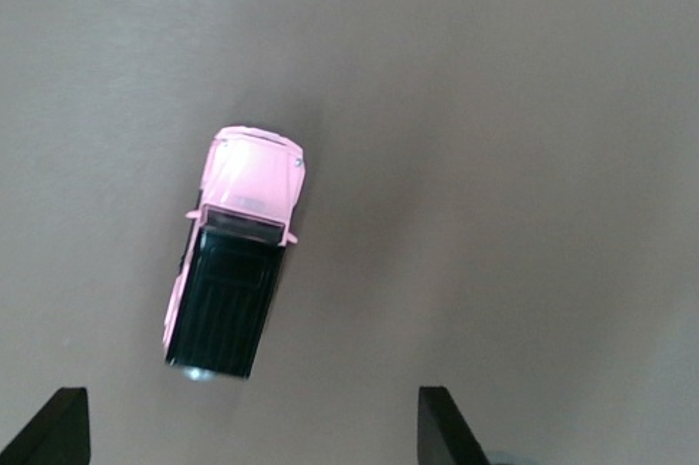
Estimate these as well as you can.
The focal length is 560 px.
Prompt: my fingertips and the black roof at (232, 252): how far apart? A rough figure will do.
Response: About 11 cm.

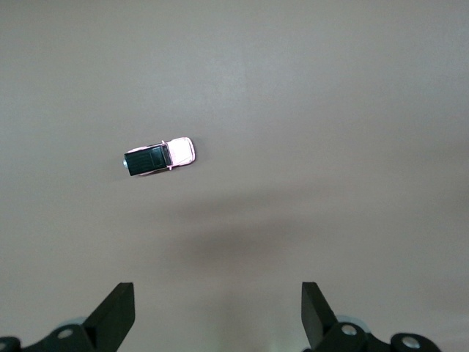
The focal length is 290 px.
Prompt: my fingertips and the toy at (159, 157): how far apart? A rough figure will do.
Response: About 40 cm.

